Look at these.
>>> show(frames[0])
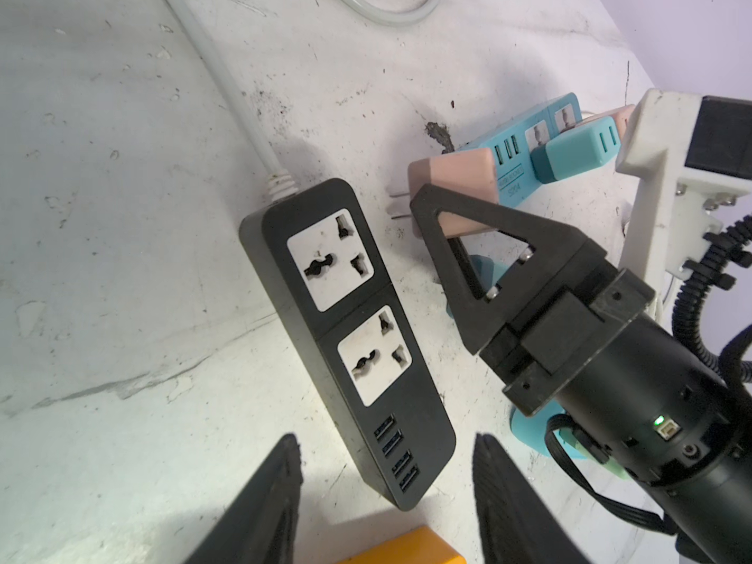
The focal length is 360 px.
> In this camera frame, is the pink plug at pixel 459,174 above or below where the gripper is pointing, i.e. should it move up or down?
up
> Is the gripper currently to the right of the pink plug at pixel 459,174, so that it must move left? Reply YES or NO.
NO
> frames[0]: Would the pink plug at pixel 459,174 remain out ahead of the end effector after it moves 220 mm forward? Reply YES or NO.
NO
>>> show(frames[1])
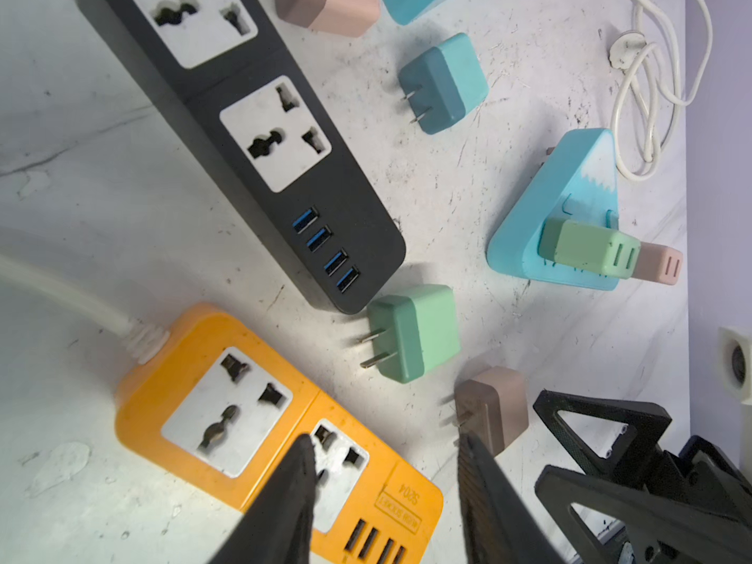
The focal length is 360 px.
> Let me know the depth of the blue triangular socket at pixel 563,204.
254 mm
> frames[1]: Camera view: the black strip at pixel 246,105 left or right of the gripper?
left
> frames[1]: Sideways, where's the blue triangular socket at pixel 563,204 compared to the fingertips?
124 mm to the right
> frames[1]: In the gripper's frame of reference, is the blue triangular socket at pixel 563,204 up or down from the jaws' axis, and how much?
3 mm up
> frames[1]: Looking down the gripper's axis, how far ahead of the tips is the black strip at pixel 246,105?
87 mm
